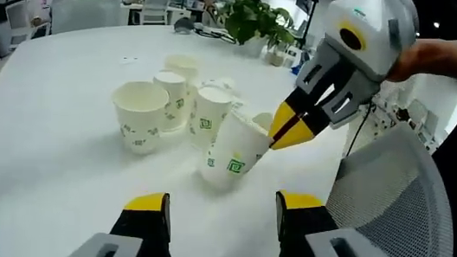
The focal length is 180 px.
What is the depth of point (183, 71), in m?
0.326
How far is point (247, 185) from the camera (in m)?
0.241
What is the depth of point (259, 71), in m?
0.704
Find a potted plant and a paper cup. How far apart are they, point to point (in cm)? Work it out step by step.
Potted plant: at (254, 24), depth ≈ 78.0 cm
Paper cup: at (212, 102), depth ≈ 24.3 cm
Gap across the image ≈ 42.0 cm
Depth gap = 78.0 - 24.3 = 53.7 cm
Distance = √(gap across the image² + depth gap²) = √(42.0² + 53.7²) = 68.2 cm
